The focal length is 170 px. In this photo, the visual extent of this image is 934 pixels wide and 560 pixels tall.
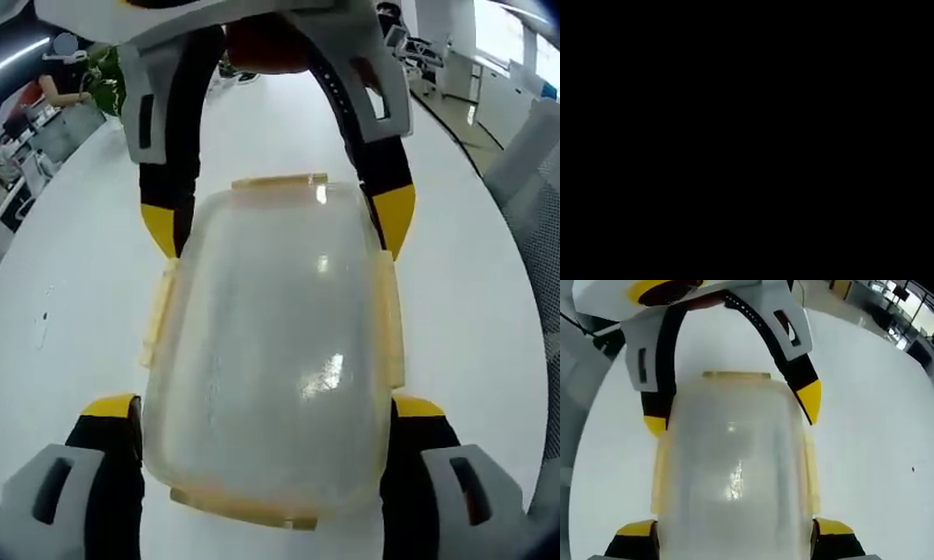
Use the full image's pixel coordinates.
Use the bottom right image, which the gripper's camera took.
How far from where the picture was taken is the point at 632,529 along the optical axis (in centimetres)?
6.9

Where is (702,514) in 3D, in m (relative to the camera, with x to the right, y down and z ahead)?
(-0.038, 0.082, 0.130)

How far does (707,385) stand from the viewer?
0.610 ft

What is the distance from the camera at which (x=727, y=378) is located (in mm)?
191

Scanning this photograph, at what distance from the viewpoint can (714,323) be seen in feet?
1.080

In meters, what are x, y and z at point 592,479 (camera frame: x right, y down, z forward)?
(-0.207, 0.073, 0.152)

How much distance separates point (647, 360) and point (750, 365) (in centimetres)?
18.9

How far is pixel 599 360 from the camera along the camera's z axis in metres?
0.240

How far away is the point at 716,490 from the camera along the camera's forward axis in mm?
144

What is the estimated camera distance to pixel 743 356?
0.907ft

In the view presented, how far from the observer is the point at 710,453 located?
0.159 metres

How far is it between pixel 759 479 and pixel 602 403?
10.65 inches

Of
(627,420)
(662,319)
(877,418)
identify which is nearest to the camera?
(662,319)

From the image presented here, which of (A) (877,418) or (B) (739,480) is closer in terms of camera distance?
(B) (739,480)

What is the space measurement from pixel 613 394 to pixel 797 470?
0.289m
